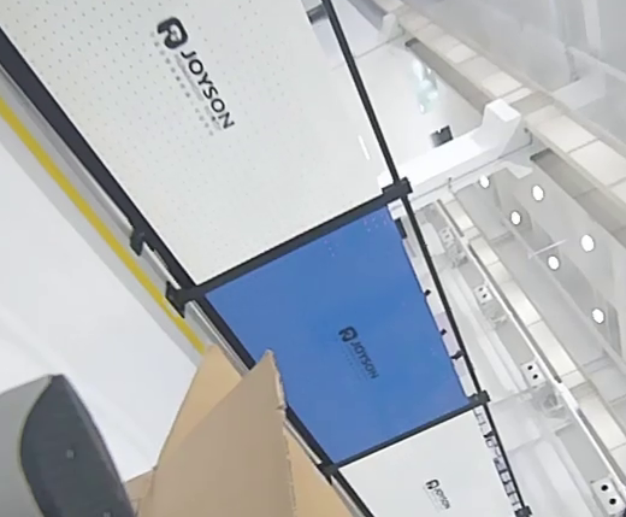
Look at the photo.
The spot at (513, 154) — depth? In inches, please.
~292.4 inches
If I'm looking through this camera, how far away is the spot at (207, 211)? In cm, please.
~248.1 centimeters
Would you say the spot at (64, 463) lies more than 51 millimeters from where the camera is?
yes
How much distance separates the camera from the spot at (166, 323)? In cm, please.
~244.7 centimeters
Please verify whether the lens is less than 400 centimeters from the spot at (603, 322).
no
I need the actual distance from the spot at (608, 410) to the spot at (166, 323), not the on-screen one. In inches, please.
~237.1 inches
